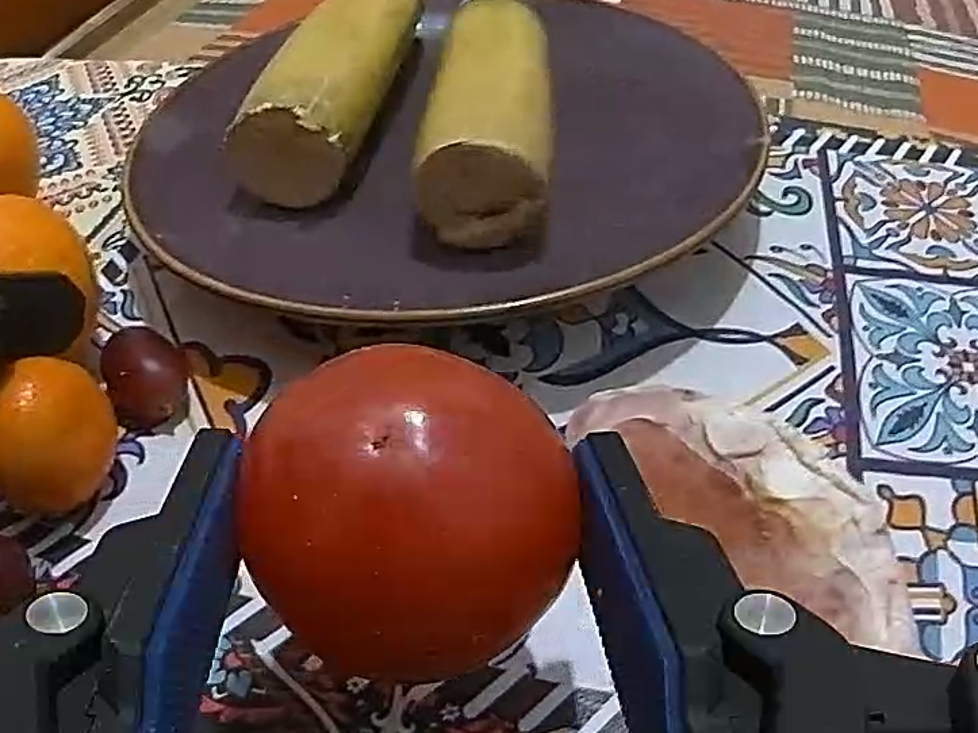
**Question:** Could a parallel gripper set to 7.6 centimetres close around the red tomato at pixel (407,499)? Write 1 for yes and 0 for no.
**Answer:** 1

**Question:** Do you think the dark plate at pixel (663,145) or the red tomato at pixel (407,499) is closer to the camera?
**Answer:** the red tomato

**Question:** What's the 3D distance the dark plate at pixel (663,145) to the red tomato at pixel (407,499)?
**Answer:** approx. 176 millimetres

